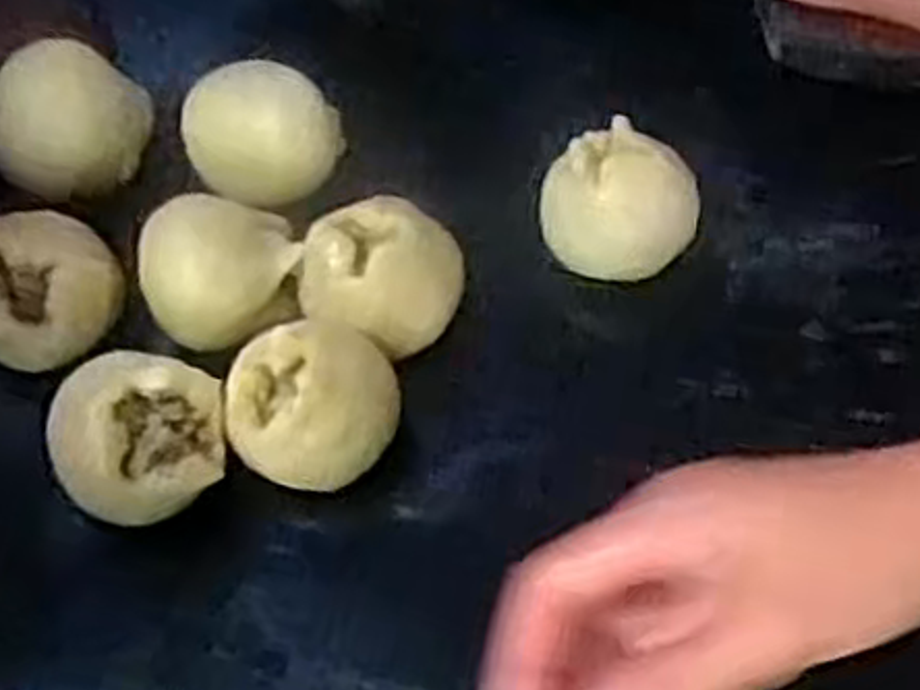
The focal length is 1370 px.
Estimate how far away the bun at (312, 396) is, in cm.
61.4
